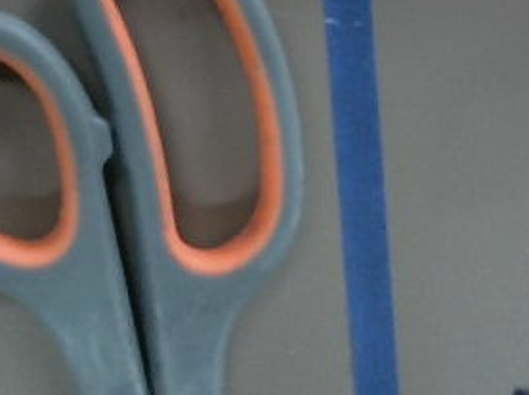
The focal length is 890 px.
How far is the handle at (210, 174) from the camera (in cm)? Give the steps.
Actual size ≈ 3.6 cm
Opposite edges: (124, 192), (300, 156)
Size in pixels = √((300 − 124)² + (192 − 156)²) = 180 px
Distance = focal length × actual size / size in pixels = 890 × 3.6 / 180 = 17.8 cm
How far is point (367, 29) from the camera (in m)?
0.176
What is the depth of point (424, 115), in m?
0.181
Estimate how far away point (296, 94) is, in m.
0.175
